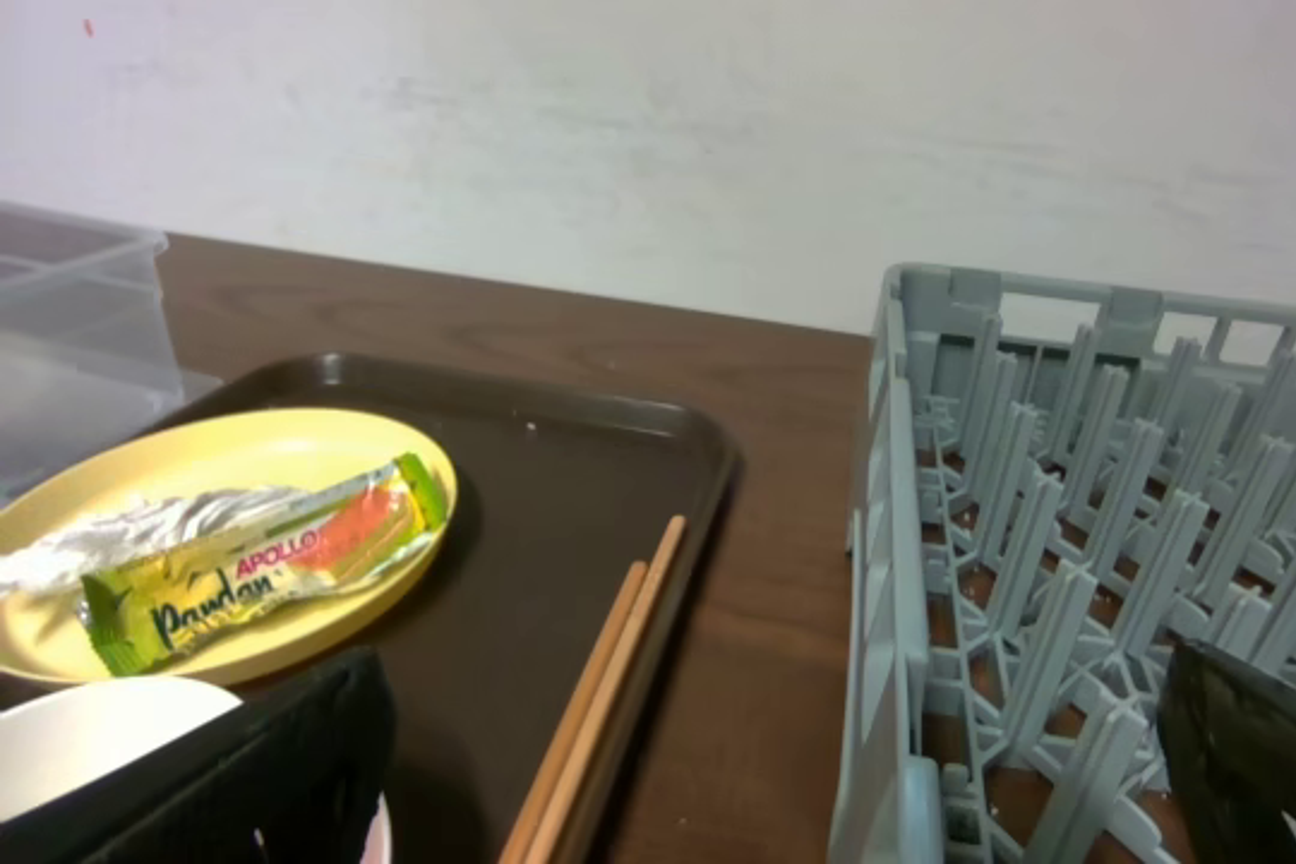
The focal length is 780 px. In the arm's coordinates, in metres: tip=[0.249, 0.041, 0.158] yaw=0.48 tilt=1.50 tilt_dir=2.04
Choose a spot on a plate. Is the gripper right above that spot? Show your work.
Plate: pixel (306, 447)
Where the gripper would land: below the picture
Gap right in the picture ~ -0.229 m
Gap up in the picture ~ 0.278 m
Picture right, in the arm's axes = (cos(yaw), sin(yaw)) = (cos(0.48), sin(0.48)) = (0.887, 0.462)
Picture up, in the arm's axes = (-sin(yaw), cos(yaw)) = (-0.462, 0.887)
Move = gap right * picture right + gap up * picture up = -0.229 * (0.887, 0.462) + 0.278 * (-0.462, 0.887) = (-0.332, 0.141) m
Goal = tip + move = (0.249, 0.041) + (-0.332, 0.141) = (-0.083, 0.182) m
Length of the move = sqrt((-0.332)**2 + 0.141**2) = 0.361 m
Lined up (within 0.02 m)? 0.361 >= 0.02, so no
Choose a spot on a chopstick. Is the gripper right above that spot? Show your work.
Chopstick: pixel (562, 769)
Where the gripper would land: below the picture
Gap right in the picture ~ -0.059 m
Gap up in the picture ~ 0.109 m
Picture right, in the arm's axes = (cos(yaw), sin(yaw)) = (cos(0.48), sin(0.48)) = (0.887, 0.462)
Picture up, in the arm's axes = (-sin(yaw), cos(yaw)) = (-0.462, 0.887)
Move = gap right * picture right + gap up * picture up = -0.059 * (0.887, 0.462) + 0.109 * (-0.462, 0.887) = (-0.103, 0.069) m
Goal = tip + move = (0.249, 0.041) + (-0.103, 0.069) = (0.146, 0.110) m
Length of the move = sqrt((-0.103)**2 + 0.069**2) = 0.124 m
Lined up (within 0.02 m)? 0.124 >= 0.02, so no
